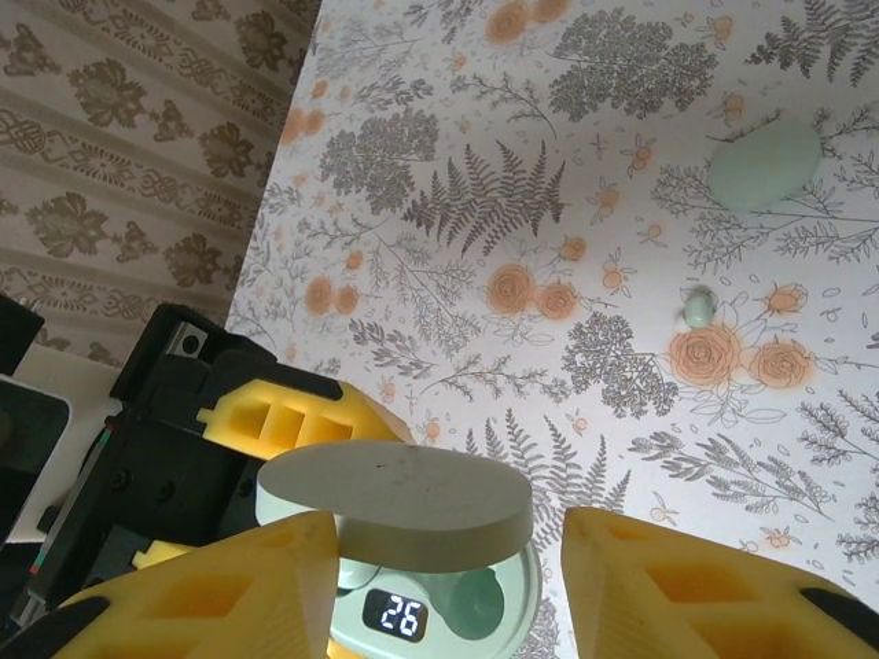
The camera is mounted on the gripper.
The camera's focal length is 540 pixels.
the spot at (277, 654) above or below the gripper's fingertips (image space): Below.
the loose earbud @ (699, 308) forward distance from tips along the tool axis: 230 mm.
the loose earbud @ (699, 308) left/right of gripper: Right.
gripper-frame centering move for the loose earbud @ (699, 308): Right by 157 mm, then down by 55 mm.
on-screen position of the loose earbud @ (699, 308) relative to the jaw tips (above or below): Above.
